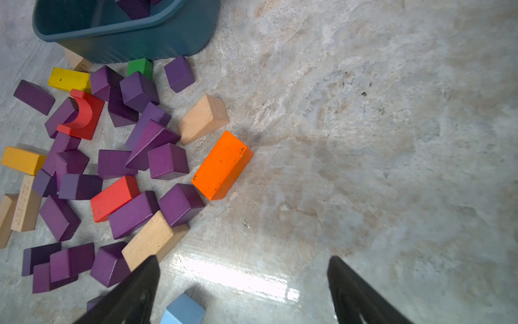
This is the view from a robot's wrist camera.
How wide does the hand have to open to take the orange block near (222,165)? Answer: 40 millimeters
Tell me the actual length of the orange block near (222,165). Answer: 67 millimeters
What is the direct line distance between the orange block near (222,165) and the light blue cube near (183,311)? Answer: 150 millimeters
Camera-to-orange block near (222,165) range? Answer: 195 millimeters
